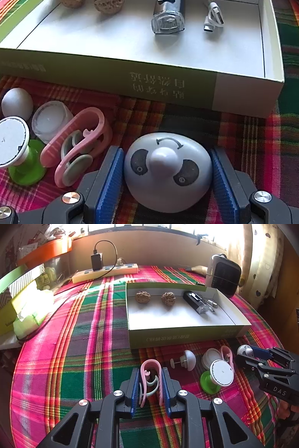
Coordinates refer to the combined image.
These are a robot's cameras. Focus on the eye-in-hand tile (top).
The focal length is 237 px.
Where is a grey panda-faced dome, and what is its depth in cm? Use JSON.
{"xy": [167, 171], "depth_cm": 10.1}
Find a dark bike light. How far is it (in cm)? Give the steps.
Location: (168, 8)
Edge pixels: (154, 8), (183, 8)
Apparent span = 183 − 154 = 29 px
Real span ≈ 2.5 cm
Depth = focal length × real span ÷ apparent span = 237 × 2.5 ÷ 29 = 20.4 cm
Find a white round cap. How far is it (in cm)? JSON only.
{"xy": [49, 120], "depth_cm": 13.4}
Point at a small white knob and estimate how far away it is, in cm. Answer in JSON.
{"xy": [16, 102], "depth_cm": 14.1}
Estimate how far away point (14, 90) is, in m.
0.145
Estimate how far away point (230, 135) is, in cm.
13.7
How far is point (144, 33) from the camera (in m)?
0.205
